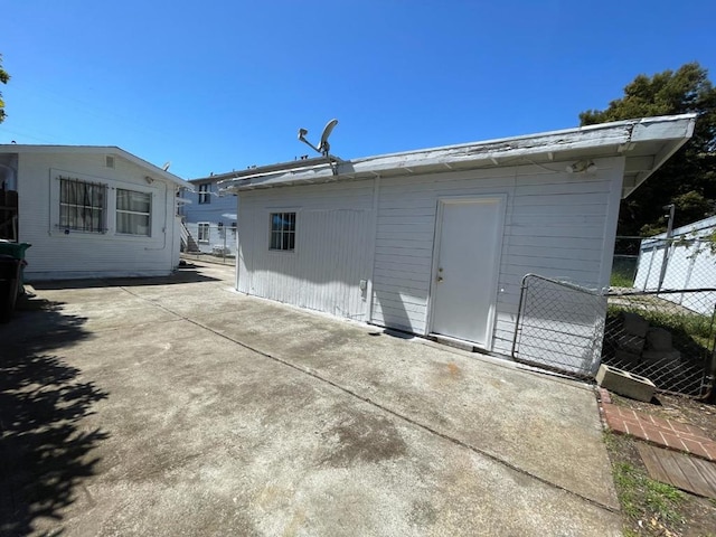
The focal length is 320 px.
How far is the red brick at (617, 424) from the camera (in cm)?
276.6
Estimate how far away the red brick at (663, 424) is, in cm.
284.4
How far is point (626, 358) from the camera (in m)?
4.018
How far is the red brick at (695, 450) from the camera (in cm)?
247.9
